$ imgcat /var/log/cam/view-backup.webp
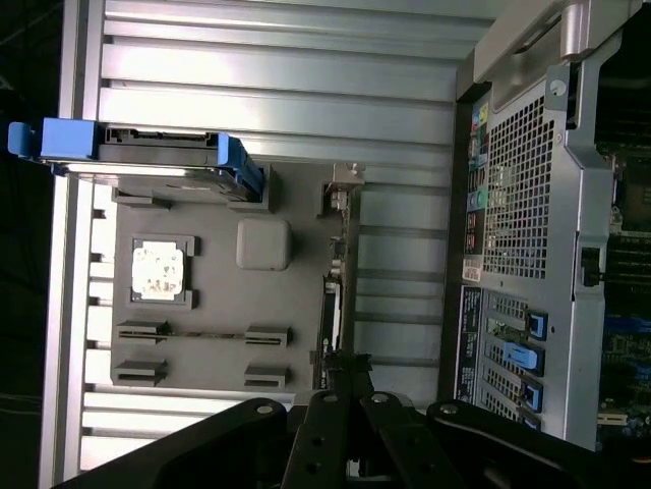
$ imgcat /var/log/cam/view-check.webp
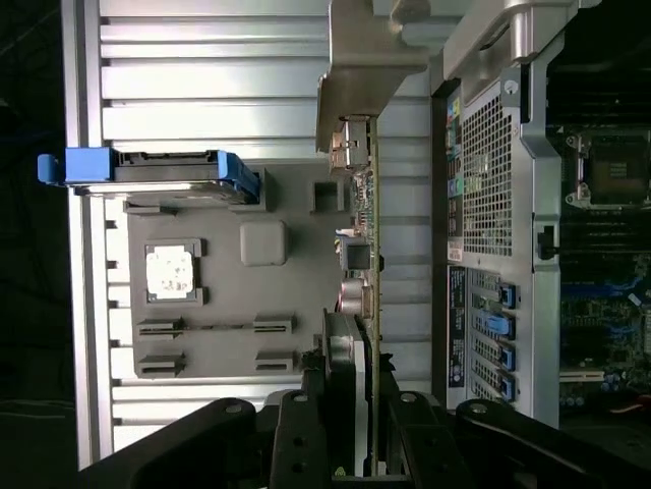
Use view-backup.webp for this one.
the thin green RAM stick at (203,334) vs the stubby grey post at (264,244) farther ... The thin green RAM stick
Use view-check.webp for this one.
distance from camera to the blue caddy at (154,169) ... 24.4 centimetres
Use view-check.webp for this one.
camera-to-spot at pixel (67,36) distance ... 39.4 centimetres
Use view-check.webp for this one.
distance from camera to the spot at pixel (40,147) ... 125.3 centimetres
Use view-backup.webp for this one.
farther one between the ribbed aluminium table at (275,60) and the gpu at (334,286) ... The ribbed aluminium table
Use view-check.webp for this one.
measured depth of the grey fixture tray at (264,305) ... 39.8 centimetres
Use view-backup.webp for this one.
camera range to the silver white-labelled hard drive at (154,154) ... 21.2 centimetres
